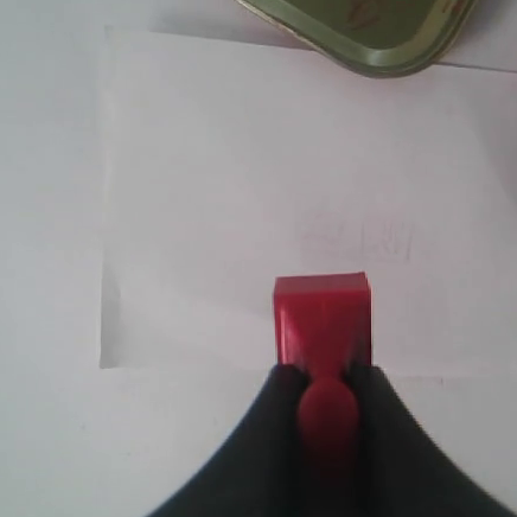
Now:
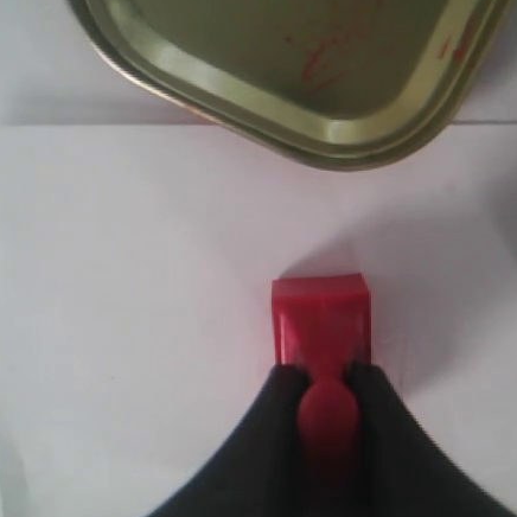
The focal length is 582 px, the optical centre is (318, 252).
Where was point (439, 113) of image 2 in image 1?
[441, 46]
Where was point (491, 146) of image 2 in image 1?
[476, 79]
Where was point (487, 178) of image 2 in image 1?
[473, 101]
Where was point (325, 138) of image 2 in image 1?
[364, 60]
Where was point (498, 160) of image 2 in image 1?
[480, 89]
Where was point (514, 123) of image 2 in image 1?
[491, 64]
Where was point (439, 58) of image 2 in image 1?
[442, 12]
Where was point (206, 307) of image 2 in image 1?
[270, 180]
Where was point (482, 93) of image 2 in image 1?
[470, 41]
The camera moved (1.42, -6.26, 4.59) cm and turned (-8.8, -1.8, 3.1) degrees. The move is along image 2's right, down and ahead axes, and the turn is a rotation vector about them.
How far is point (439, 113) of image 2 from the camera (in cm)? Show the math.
Same point in image 1: (441, 46)
Lens distortion: small
With the camera's turn undone = (441, 46) rotated by (8.8, 1.8, -3.1) degrees = (455, -71)
Parallax in y = -71 - 113 = -184 px
Pixels from centre = -71 - 252 = -323 px
Depth = (focal length * move down - pixels from centre * move ahead) / parallax = (582 * (-6.26) - (-323) * 4.59) / (-184) = (-3643.32 - (-1482.57)) / (-184) = -2160.75 / (-184) = 11.7 cm
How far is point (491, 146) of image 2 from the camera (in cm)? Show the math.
Same point in image 1: (476, 79)
Lens distortion: small
With the camera's turn undone = (476, 79) rotated by (8.8, 1.8, -3.1) degrees = (494, -36)
Parallax in y = -36 - 146 = -182 px
Pixels from centre = -36 - 252 = -288 px
Depth = (focal length * move down - pixels from centre * move ahead) / parallax = (582 * (-6.26) - (-288) * 4.59) / (-182) = (-3643.32 - (-1321.92)) / (-182) = -2321.4 / (-182) = 12.8 cm
